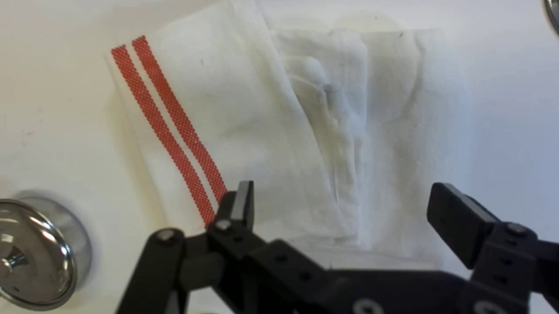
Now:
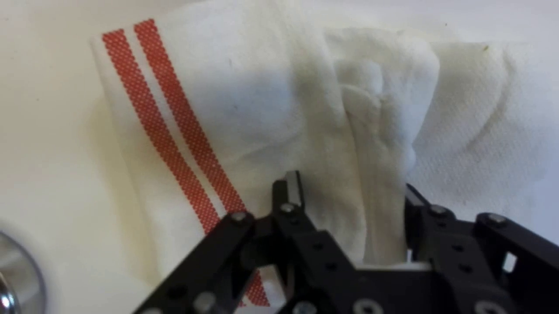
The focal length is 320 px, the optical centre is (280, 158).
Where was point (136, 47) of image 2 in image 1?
[134, 56]
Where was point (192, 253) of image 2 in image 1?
on the gripper
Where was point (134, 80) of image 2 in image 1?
[135, 80]
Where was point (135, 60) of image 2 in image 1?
[134, 66]
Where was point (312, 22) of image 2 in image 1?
[265, 28]
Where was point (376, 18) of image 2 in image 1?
[322, 16]
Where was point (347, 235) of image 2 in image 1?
[305, 189]
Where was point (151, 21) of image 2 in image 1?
[143, 37]
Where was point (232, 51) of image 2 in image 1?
[206, 55]
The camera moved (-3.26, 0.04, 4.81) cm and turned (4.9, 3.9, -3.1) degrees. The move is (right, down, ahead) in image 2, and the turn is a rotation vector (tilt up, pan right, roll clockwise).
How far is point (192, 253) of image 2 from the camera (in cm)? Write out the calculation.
In image 1: it moves with the camera, so can't triangulate
Depth ~ 10.0 cm
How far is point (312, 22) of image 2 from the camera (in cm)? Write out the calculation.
In image 1: (265, 28)
Lens distortion: small
Without the rotation = (265, 28) rotated by (-4.9, -3.9, 3.1) degrees = (250, 57)
Parallax in x = 250 - 312 = -62 px
Pixels from centre = 250 - 280 = -30 px
Depth = (focal length * move right - pixels from centre * move ahead) / parallax = (320 * (-3.26) - (-30) * 4.81) / (-62) = (-1043.2 - (-144.3)) / (-62) = -898.9 / (-62) = 14.5 cm
